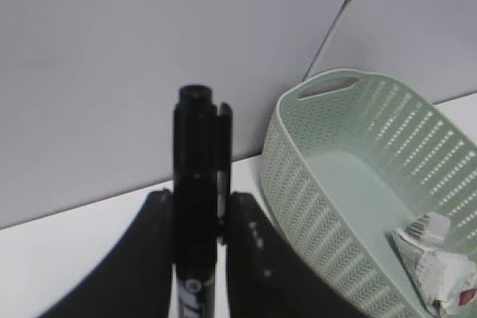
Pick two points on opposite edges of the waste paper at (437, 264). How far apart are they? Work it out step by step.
Real size ≈ 4.1 cm
Edges: (410, 279), (460, 253)
Apparent size = √((460 − 410)² + (279 − 253)²) = 56 px
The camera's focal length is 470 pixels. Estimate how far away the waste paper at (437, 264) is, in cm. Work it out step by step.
Distance from the camera = focal length × real size ÷ apparent size = 470 × 4.1 ÷ 56 = 34.4 cm
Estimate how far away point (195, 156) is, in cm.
10.2
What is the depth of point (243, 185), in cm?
40.9
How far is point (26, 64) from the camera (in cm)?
23.8
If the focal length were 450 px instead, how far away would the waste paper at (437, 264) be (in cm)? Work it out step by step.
Distance from the camera = focal length × real size ÷ apparent size = 450 × 4.1 ÷ 56 = 32.9 cm
